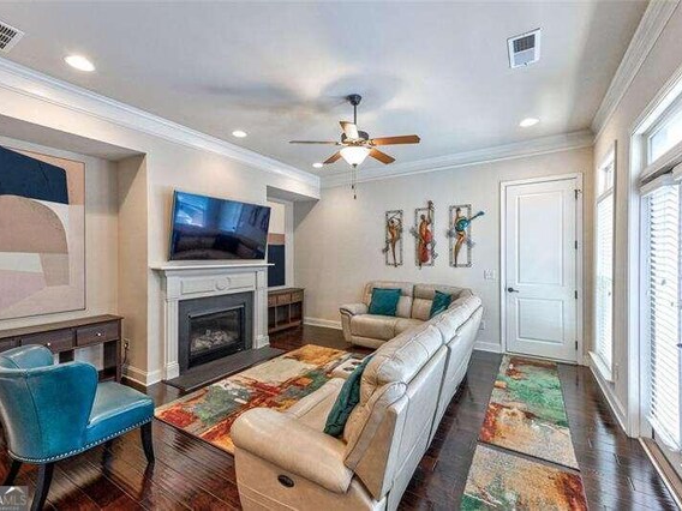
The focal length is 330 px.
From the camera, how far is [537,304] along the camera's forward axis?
176 inches

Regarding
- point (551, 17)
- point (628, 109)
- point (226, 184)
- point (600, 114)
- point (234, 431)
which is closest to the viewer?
point (234, 431)

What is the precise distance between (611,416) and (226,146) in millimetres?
5120

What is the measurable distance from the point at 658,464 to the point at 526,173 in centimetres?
349

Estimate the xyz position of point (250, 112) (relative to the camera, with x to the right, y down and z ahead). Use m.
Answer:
(-0.96, -1.52, 3.43)

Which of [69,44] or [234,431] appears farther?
[69,44]

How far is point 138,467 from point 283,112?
3299mm

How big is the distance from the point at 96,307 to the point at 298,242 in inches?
144

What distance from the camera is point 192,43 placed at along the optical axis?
2.33 m

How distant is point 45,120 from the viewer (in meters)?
2.80

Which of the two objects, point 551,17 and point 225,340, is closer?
point 551,17

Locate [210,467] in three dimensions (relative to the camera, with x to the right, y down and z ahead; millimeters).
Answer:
(-885, 1437, 2195)

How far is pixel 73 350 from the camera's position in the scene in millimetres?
3509

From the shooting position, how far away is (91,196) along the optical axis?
3674mm

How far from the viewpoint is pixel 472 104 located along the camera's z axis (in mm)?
3334

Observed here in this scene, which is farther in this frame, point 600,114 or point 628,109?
point 600,114

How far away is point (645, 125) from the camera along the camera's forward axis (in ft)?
7.66

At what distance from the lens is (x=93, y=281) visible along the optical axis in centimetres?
368

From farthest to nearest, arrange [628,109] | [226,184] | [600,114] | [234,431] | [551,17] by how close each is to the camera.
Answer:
[226,184], [600,114], [628,109], [551,17], [234,431]

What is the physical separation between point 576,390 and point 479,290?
5.67 ft

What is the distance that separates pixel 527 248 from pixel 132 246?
16.5 ft

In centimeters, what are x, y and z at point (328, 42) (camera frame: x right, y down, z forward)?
(-9, -153, 233)

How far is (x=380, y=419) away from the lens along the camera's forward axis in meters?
1.32
